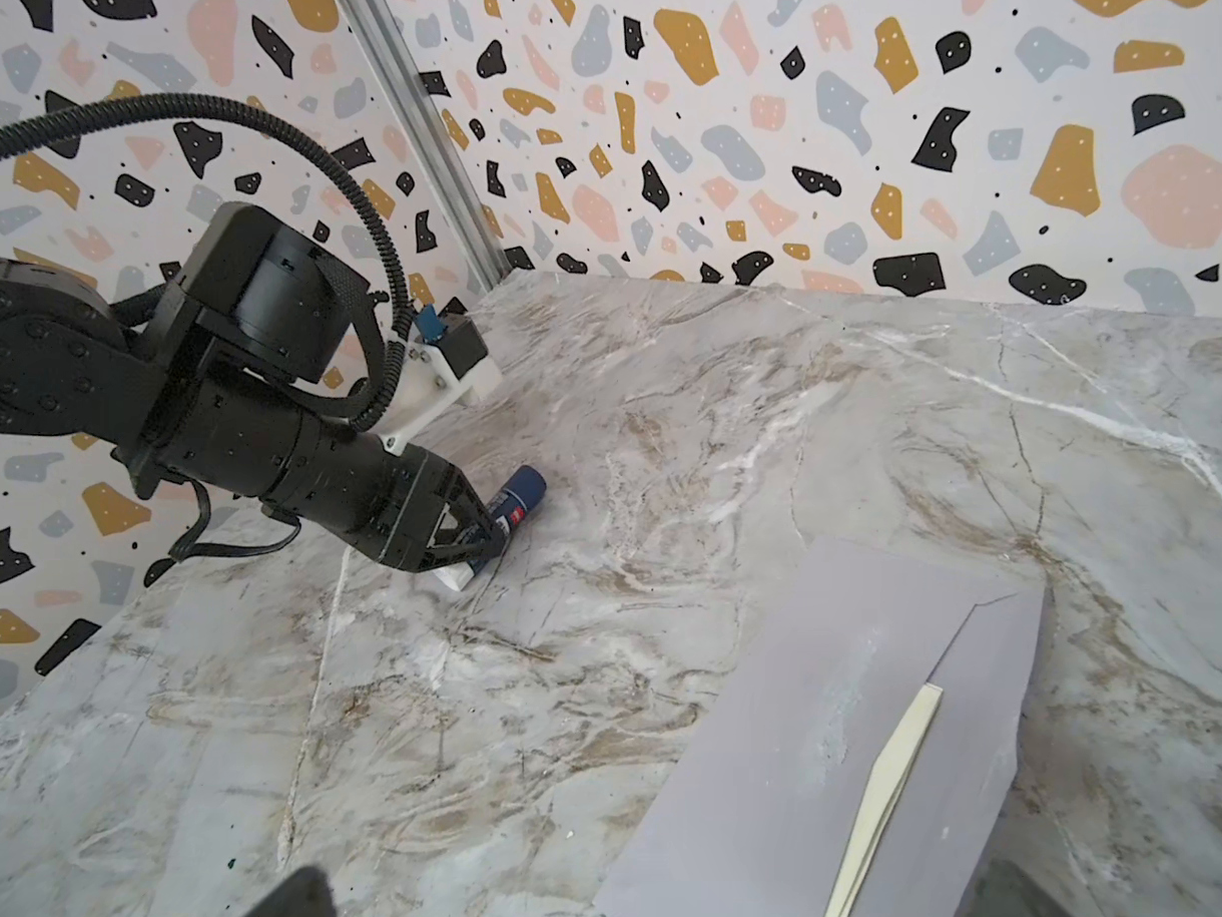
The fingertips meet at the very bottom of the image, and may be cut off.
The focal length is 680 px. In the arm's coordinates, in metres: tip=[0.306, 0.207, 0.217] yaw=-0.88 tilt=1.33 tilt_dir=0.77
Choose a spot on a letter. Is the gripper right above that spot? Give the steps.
Letter: at (874, 819)
Where the gripper would land: below the image
Gap right in the image ≈ 0.037 m
Gap up in the image ≈ 0.097 m
Image right, in the arm's axes = (cos(yaw), sin(yaw)) = (cos(-0.88), sin(-0.88)) = (0.637, -0.771)
Image up, in the arm's axes = (-sin(yaw), cos(yaw)) = (0.771, 0.637)
Move = gap right × image right + gap up × image up = 0.037 × (0.637, -0.771) + 0.097 × (0.771, 0.637) = (0.098, 0.033) m
Target = tip + move = (0.306, 0.207) + (0.098, 0.033) = (0.404, 0.240) m
Length of the move = √(0.098² + 0.033²) = 0.103 m
Lined up (within 0.02 m)? 0.103 ≥ 0.02, so no
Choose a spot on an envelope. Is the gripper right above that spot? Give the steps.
Envelope: at (747, 804)
Where the gripper would land: below the image
Gap right in the image ≈ -0.016 m
Gap up in the image ≈ 0.111 m
Image right, in the arm's axes = (cos(yaw), sin(yaw)) = (cos(-0.88), sin(-0.88)) = (0.637, -0.771)
Image up, in the arm's axes = (-sin(yaw), cos(yaw)) = (0.771, 0.637)
Move = gap right × image right + gap up × image up = -0.016 × (0.637, -0.771) + 0.111 × (0.771, 0.637) = (0.075, 0.083) m
Target = tip + move = (0.306, 0.207) + (0.075, 0.083) = (0.381, 0.290) m
Length of the move = √(0.075² + 0.083²) = 0.112 m
Lined up (within 0.02 m)? 0.112 ≥ 0.02, so no
